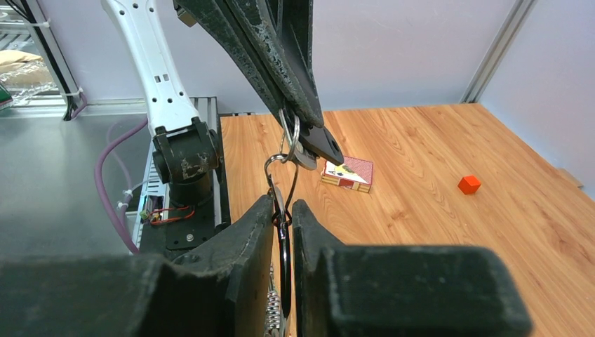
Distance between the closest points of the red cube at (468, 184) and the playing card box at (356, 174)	170 millimeters
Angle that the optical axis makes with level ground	44 deg
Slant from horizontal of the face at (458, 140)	0 deg
